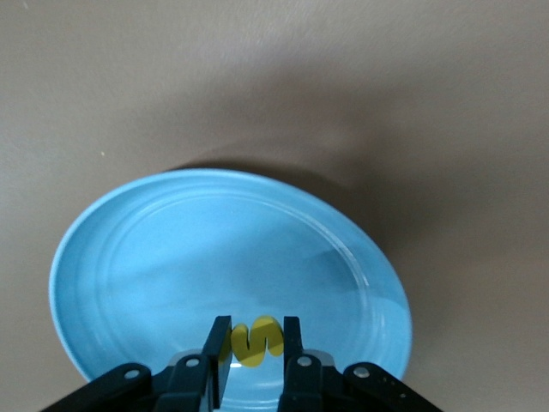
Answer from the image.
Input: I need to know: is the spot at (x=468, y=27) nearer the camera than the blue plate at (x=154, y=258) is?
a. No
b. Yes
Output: b
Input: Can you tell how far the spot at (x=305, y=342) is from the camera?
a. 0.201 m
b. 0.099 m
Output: a
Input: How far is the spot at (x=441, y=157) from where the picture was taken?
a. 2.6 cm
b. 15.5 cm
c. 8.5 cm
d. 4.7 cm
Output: b
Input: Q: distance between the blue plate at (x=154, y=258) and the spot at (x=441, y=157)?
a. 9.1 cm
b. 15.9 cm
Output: b
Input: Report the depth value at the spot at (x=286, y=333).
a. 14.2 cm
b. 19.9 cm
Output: a
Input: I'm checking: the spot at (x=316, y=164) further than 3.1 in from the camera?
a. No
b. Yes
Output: b
